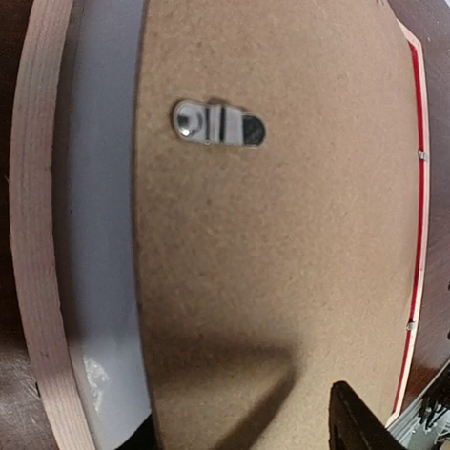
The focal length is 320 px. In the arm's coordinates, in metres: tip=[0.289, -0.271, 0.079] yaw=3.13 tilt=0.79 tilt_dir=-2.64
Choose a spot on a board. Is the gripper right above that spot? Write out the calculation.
Board: at (280, 260)
Spot straight below the gripper: (263, 397)
Gap right in the image: about 0.007 m
Gap up in the image: about 0.044 m
Image right, in the arm's axes = (cos(yaw), sin(yaw)) = (cos(3.13), sin(3.13)) = (-1.000, 0.012)
Image up, in the arm's axes = (-sin(yaw), cos(yaw)) = (-0.012, -1.000)
Move = gap right * image right + gap up * image up = 0.007 * (-1.000, 0.012) + 0.044 * (-0.012, -1.000) = (-0.008, -0.044) m
Target = tip + move = (0.289, -0.271) + (-0.008, -0.044) = (0.281, -0.315) m
Length of the move = sqrt((-0.008)^2 + (-0.044)^2) = 0.045 m
Lined up (within 0.02 m)? 0.045 >= 0.02, so no
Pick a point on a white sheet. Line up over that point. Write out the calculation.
White sheet: at (104, 232)
Spot straight below the gripper: (263, 397)
Gap right in the image: about -0.029 m
Gap up in the image: about 0.050 m
Image right, in the arm's axes = (cos(yaw), sin(yaw)) = (cos(3.13), sin(3.13)) = (-1.000, 0.012)
Image up, in the arm's axes = (-sin(yaw), cos(yaw)) = (-0.012, -1.000)
Move = gap right * image right + gap up * image up = -0.029 * (-1.000, 0.012) + 0.050 * (-0.012, -1.000) = (0.028, -0.050) m
Target = tip + move = (0.289, -0.271) + (0.028, -0.050) = (0.317, -0.321) m
Length of the move = sqrt(0.028^2 + (-0.050)^2) = 0.057 m
Lined up to begin with (within 0.02 m)? 0.057 >= 0.02, so no
